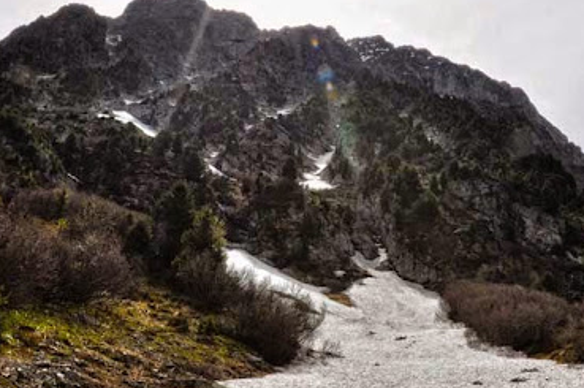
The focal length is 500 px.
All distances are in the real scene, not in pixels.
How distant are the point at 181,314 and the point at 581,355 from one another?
70.6 feet

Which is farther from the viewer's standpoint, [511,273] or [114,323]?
[511,273]

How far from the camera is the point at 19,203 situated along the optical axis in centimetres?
3941

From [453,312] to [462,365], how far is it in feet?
85.6

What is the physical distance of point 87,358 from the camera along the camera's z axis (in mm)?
15597

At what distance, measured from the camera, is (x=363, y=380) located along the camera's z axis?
23284 mm

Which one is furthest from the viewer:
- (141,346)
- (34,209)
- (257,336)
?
(34,209)

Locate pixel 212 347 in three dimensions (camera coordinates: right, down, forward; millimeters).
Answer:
(-3521, 7103, 23310)

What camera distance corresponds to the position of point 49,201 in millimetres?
42168

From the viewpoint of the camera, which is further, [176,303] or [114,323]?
[176,303]

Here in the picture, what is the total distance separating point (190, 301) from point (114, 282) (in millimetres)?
8098

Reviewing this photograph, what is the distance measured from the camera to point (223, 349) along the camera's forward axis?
23.7m

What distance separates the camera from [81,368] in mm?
14602

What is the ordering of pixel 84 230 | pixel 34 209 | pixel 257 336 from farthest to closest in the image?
pixel 34 209, pixel 84 230, pixel 257 336

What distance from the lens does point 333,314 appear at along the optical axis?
52.9 metres

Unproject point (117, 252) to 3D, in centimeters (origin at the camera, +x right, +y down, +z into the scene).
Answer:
(-840, 293, 2561)

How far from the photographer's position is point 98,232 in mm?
33055

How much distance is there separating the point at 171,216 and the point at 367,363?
2209cm

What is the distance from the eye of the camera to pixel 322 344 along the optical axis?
37.1 meters

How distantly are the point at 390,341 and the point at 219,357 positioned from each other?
25.1 m

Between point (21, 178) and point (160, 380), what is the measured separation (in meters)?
43.2

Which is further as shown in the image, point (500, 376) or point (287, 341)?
point (287, 341)

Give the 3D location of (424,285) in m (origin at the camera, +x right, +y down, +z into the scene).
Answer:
(21.46, 14.79, 76.97)
